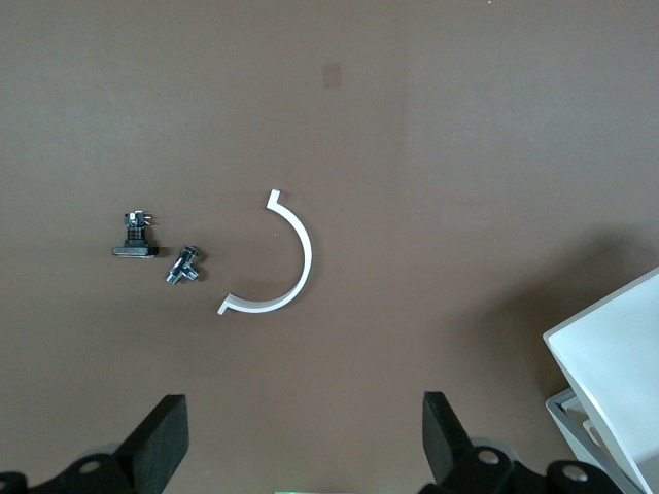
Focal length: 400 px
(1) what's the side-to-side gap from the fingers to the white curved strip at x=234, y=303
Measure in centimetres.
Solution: 13.3 cm to the left
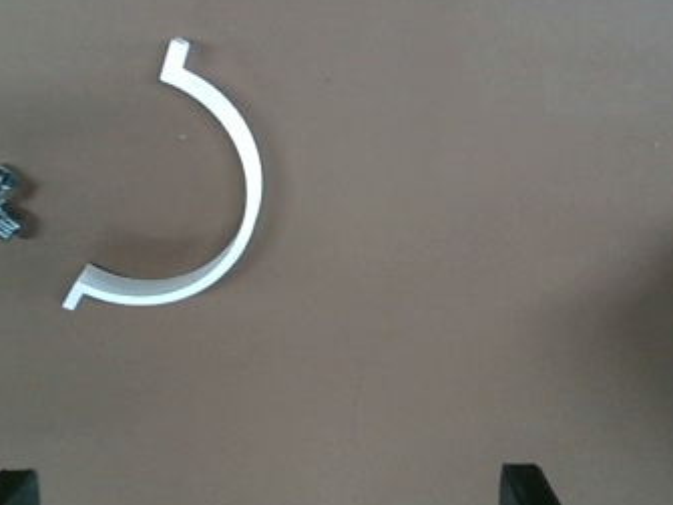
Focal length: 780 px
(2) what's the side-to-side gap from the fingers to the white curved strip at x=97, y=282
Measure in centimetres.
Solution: 14.4 cm to the left
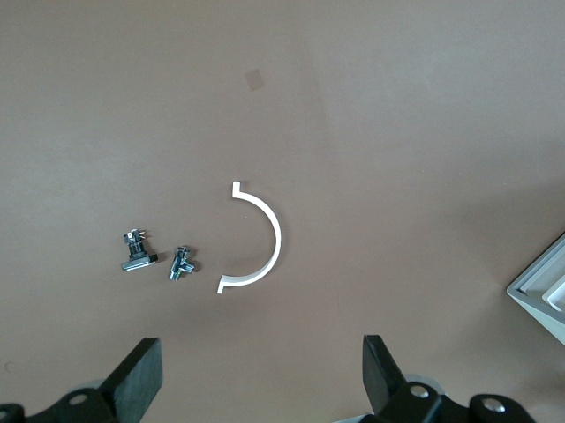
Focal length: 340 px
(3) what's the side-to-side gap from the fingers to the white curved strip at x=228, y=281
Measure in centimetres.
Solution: 9.0 cm to the left
